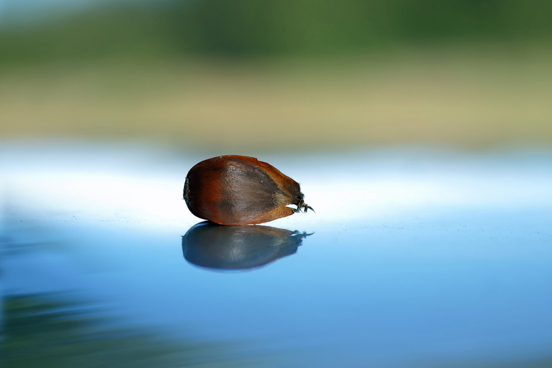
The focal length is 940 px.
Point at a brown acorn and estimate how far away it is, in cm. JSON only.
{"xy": [241, 191], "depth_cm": 13.3}
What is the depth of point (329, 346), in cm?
9.7
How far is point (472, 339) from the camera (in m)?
0.098
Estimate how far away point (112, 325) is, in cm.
10.1
